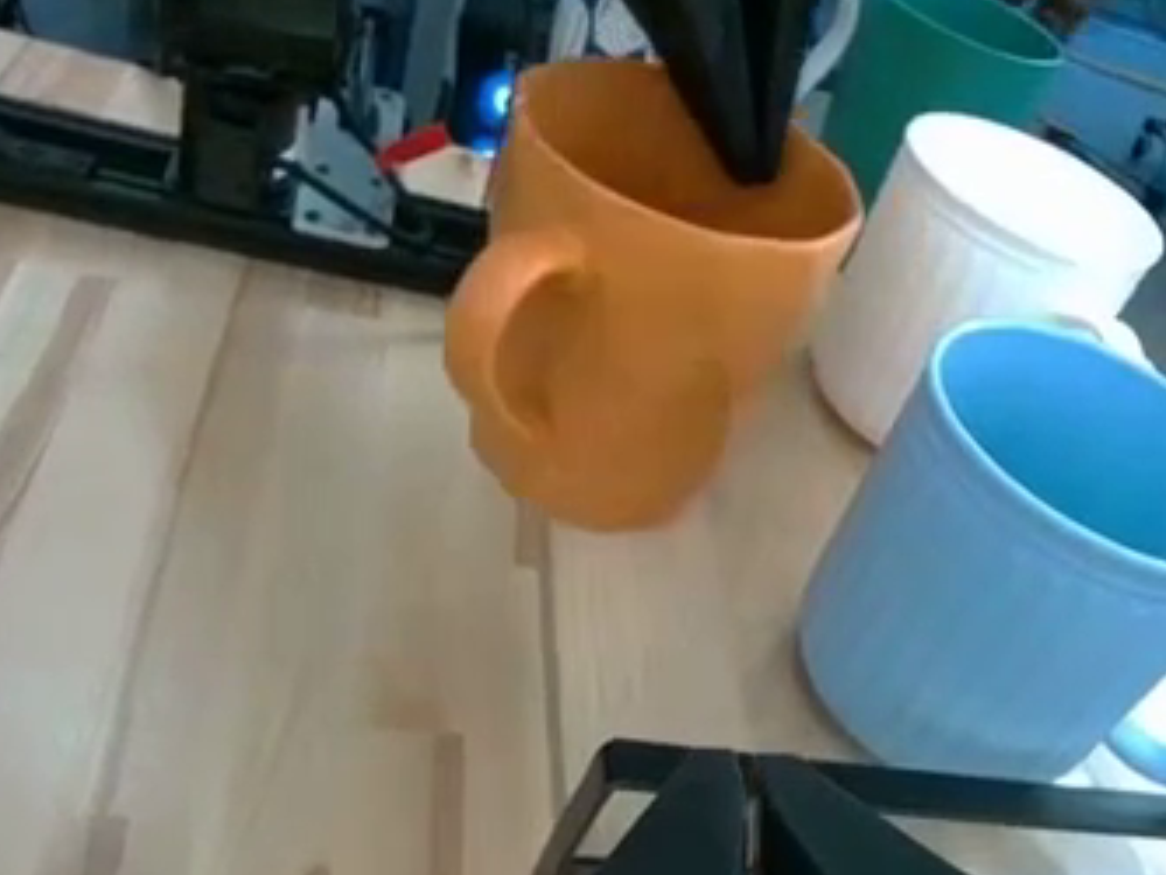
When painting this scene from back to front, would the light blue cup be painted after the white mug at (1006, 239)?
Answer: Yes.
If the photo is cropped starting at the lower edge, would the faceted orange mug at (642, 292) be removed before the light blue cup?
Answer: No.
Which would a tape measure from the camera show a smaller reading for, the light blue cup or the white mug at (1006, 239)?
Answer: The light blue cup.
Hauling the light blue cup over to the faceted orange mug at (642, 292), which side of the light blue cup is the leading side, left or right?
Answer: Left.
Would pulling the light blue cup to the right bring it closer to the centre of the photo?
Answer: No.
Someone meant to say 'the right one' of the faceted orange mug at (642, 292) and the white mug at (1006, 239), as the camera sees them, but said 'the left one' by mistake. Which did they intend, the faceted orange mug at (642, 292) or the white mug at (1006, 239)?
Answer: The white mug.
